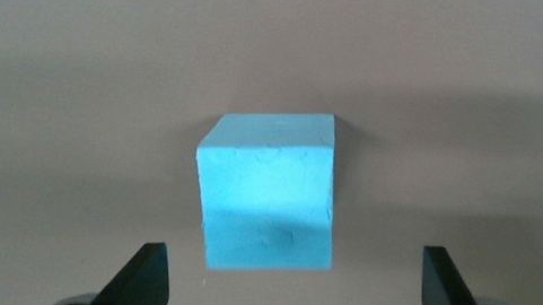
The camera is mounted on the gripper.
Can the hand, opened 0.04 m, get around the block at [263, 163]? no
